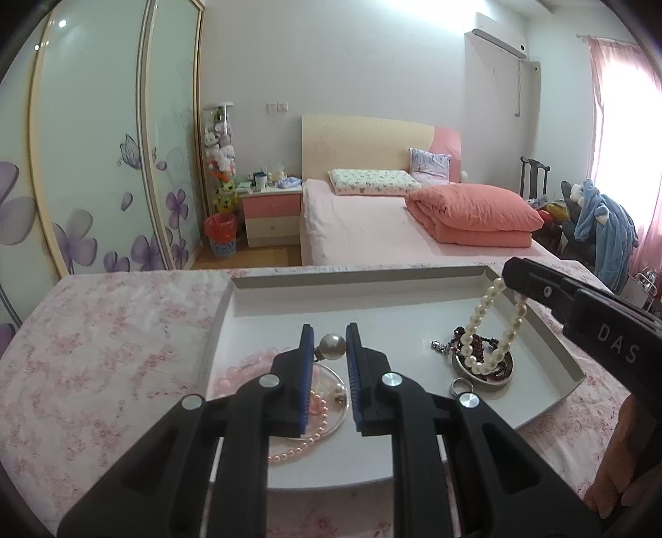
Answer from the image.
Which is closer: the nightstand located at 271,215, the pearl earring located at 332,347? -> The pearl earring.
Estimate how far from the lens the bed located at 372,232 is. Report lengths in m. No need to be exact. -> ~1.24 meters.
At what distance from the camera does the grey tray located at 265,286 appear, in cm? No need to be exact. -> ~28 centimeters.
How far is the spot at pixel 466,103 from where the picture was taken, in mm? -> ~1863 millimeters.
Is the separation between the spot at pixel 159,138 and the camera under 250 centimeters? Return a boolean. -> True
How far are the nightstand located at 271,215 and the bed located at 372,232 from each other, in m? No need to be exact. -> ~0.97 meters.
